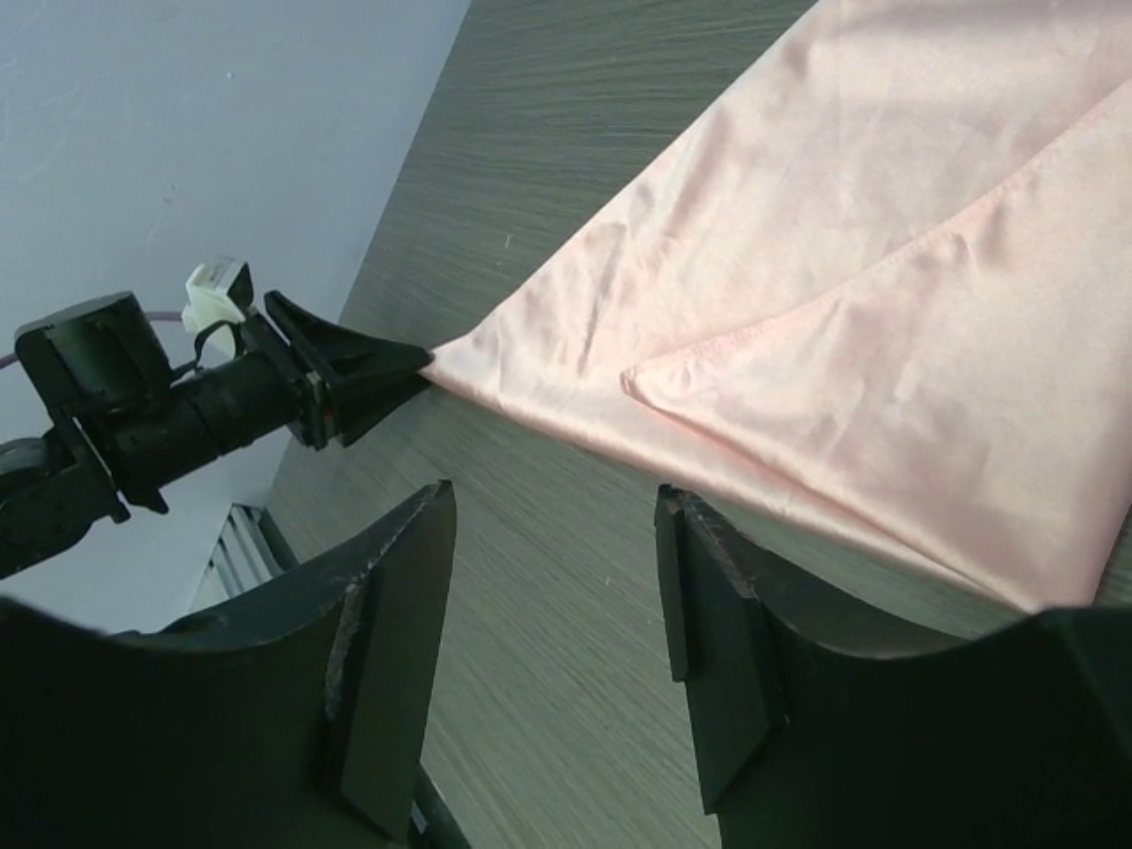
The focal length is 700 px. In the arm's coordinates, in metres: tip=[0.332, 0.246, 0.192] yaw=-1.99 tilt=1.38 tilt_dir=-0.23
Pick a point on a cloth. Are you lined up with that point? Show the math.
Cloth: pixel (846, 317)
Where the gripper would land if lowered vertically: (882, 609)
Gap right in the image: about 0.010 m (as if seen from straight overhead; perspective puts the point's pixel left of the landing spot)
Gap up in the image: about 0.124 m
Image right, in the arm's axes = (cos(yaw), sin(yaw)) = (cos(-1.99), sin(-1.99)) = (-0.407, -0.913)
Image up, in the arm's axes = (-sin(yaw), cos(yaw)) = (0.913, -0.407)
Move = gap right * image right + gap up * image up = 0.010 * (-0.407, -0.913) + 0.124 * (0.913, -0.407) = (0.109, -0.060) m
Target = tip + move = (0.332, 0.246) + (0.109, -0.060) = (0.441, 0.186) m
Distance to move = sqrt(0.109^2 + (-0.060)^2) = 0.124 m
Lined up (within 0.02 m)? 0.124 >= 0.02, so no
